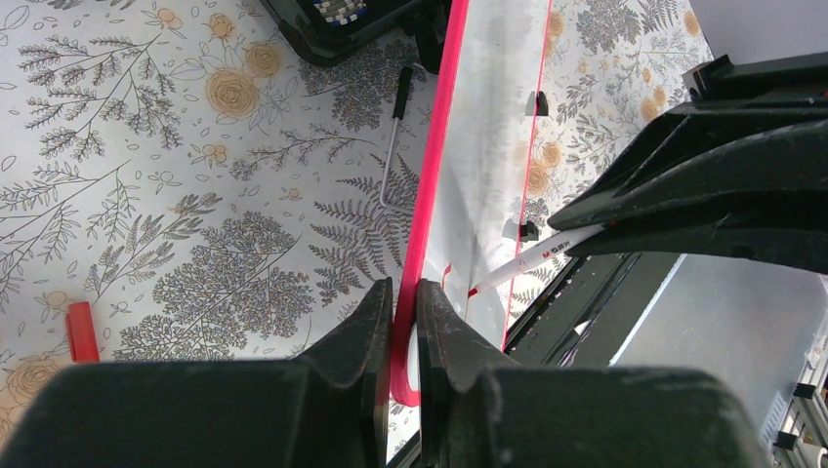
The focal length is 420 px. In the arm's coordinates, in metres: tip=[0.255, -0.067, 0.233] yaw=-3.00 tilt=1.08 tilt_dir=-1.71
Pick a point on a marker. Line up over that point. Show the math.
Marker: at (532, 261)
Where the gripper would land: (288, 294)
Offset right in the image ≈ 0.085 m
Offset up in the image ≈ 0.016 m
Image right, in the arm's axes = (cos(yaw), sin(yaw)) = (cos(-3.00), sin(-3.00)) = (-0.990, -0.141)
Image up, in the arm's axes = (-sin(yaw), cos(yaw)) = (0.141, -0.990)
Move = offset right * image right + offset up * image up = 0.085 * (-0.990, -0.141) + 0.016 * (0.141, -0.990) = (-0.082, -0.028) m
New position = tip + move = (0.255, -0.067) + (-0.082, -0.028) = (0.173, -0.095) m
Distance to move = sqrt((-0.082)^2 + (-0.028)^2) = 0.087 m
Lined up before the move (within 0.02 m)? 0.087 >= 0.02, so no
